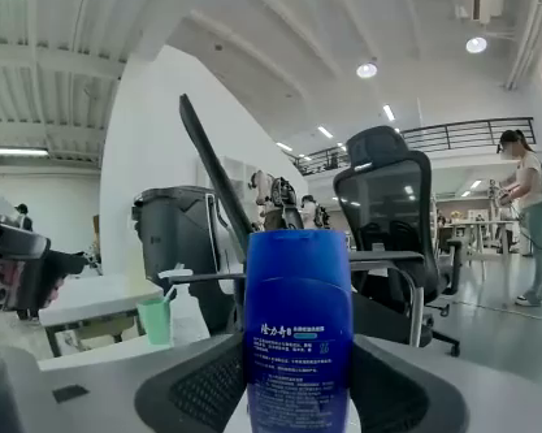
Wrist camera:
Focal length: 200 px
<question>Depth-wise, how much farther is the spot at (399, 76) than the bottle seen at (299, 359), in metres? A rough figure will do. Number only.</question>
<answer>4.1</answer>
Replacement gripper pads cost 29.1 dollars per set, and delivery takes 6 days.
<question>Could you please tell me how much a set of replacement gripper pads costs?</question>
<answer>A set costs 29.1 dollars.</answer>
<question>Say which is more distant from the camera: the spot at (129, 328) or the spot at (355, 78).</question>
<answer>spot at (355, 78)</answer>
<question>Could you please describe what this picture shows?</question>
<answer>A blue container with white lettering is held between two dark gripper fingers in a bright, high-ceilinged workspace with an office chair, tables and a few people in the background.</answer>
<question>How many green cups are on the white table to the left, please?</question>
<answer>There is one green cup.</answer>
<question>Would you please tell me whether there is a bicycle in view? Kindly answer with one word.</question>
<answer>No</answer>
